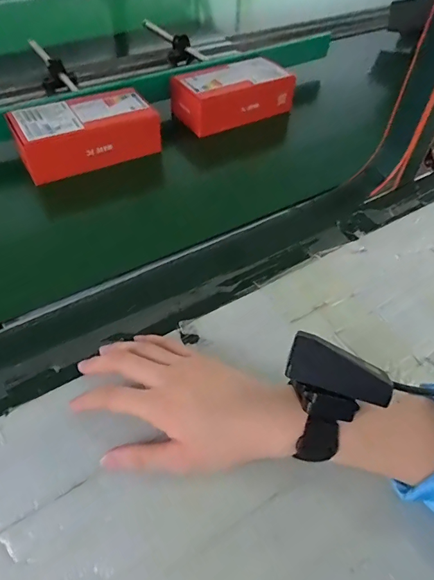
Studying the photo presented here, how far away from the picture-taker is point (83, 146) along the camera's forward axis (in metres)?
0.526

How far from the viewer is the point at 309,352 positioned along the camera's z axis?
0.280 m

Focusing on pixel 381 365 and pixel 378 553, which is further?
pixel 381 365

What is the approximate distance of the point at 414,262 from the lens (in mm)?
457

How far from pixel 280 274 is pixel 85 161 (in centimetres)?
30.5

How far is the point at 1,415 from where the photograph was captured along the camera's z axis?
1.092ft

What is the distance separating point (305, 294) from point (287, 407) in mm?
148

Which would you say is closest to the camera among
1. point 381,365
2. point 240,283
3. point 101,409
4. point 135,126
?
point 101,409

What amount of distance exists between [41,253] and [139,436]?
1.422 feet

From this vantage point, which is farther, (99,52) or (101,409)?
(99,52)

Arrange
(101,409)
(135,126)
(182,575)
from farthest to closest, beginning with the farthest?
(135,126)
(101,409)
(182,575)

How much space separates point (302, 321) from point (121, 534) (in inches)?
9.37

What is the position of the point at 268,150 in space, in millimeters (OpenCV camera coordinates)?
(93, -252, 732)

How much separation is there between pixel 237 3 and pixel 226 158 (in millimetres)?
1941

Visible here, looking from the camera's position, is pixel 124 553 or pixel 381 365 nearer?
pixel 124 553

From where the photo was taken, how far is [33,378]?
353mm

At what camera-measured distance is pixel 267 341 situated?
1.279 feet

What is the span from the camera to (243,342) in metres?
0.386

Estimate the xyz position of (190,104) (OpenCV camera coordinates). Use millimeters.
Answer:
(-40, -275, 602)

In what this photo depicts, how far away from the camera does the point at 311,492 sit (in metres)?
0.297

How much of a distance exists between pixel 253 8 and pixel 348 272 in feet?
7.207

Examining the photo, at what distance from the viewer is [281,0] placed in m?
1.979

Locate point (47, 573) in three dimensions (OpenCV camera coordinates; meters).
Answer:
(-0.114, 0.190, 0.273)
